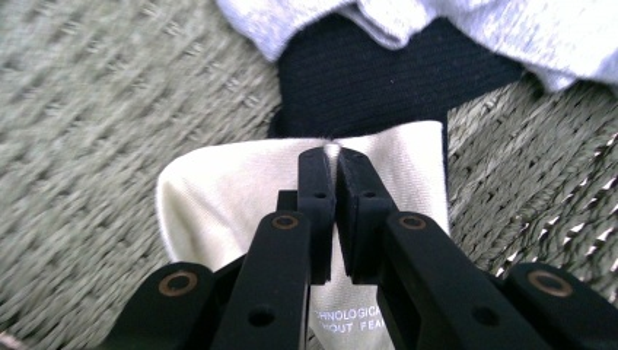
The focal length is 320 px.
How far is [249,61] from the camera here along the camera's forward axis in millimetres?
127

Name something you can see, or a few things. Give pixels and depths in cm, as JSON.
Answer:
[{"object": "black sock", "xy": [365, 80], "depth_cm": 11.7}, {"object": "cream sock", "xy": [241, 197], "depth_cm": 11.1}, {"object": "grey sock", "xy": [512, 29], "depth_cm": 11.7}, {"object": "basket", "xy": [94, 110], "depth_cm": 12.3}]

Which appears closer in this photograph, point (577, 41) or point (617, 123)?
point (577, 41)

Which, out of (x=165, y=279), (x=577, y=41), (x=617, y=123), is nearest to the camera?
(x=165, y=279)

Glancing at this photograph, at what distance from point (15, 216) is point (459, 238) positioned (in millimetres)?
189

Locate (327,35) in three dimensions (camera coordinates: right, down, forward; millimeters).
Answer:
(7, -50, 114)

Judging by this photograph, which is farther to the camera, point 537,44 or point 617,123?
point 617,123

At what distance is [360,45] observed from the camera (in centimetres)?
11.5

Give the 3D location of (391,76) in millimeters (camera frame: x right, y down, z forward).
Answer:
(31, -37, 118)

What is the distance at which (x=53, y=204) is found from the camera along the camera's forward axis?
12.6cm

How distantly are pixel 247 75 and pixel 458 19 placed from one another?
0.084m

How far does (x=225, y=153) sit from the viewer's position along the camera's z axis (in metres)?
0.110

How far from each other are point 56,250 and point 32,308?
0.027 m

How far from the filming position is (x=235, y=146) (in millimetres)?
111

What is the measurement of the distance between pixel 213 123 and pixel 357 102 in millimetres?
58

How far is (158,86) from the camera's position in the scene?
12.4cm

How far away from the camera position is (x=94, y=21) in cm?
11.9

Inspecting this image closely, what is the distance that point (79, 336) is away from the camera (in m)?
0.134
